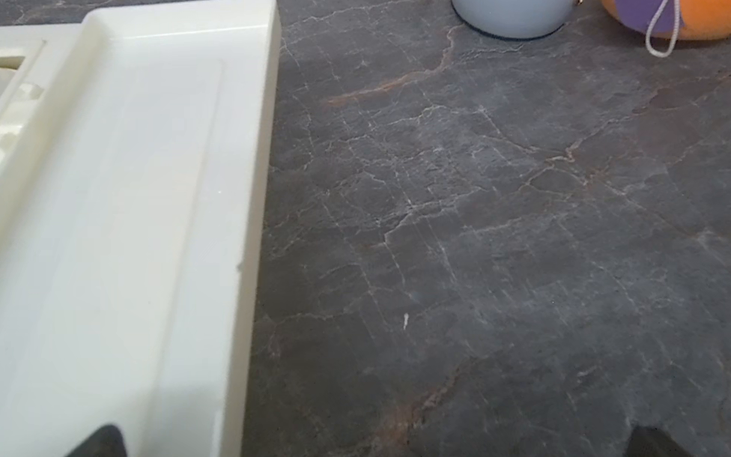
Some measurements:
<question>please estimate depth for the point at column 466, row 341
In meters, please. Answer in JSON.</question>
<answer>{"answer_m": 0.199}</answer>
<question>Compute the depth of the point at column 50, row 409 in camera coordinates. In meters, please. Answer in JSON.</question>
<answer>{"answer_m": 0.114}</answer>
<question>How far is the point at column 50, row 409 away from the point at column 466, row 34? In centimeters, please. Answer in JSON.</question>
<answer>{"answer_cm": 28.6}</answer>
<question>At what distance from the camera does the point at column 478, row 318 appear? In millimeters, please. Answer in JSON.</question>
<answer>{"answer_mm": 204}</answer>
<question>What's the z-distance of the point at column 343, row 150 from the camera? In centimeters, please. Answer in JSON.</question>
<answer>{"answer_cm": 26.0}</answer>
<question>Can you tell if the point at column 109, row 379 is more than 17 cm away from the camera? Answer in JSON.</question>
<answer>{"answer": false}</answer>
